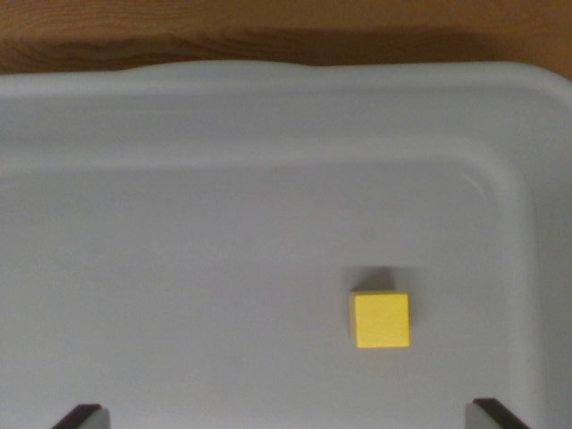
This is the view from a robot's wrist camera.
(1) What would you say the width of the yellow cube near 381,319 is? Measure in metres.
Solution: 0.047
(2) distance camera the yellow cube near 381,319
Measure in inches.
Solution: 17.5
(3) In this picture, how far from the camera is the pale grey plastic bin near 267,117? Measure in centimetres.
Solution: 49.0
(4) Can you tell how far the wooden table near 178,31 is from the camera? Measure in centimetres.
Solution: 50.1
